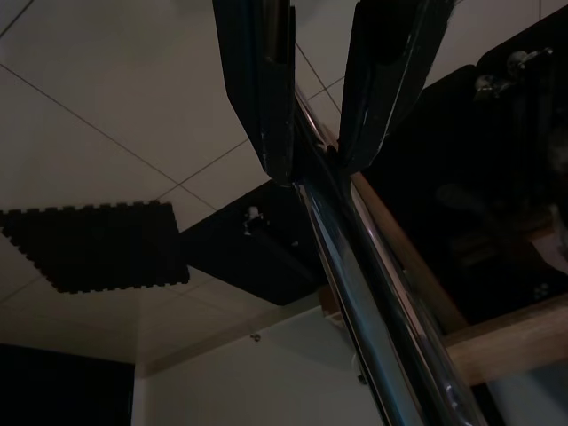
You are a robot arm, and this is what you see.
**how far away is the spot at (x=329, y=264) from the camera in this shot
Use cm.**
9.8 centimeters.

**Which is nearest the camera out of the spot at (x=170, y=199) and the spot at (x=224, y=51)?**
The spot at (x=224, y=51).

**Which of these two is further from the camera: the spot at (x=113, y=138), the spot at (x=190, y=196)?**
The spot at (x=190, y=196).

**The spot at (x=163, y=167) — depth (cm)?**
96.1 centimeters.

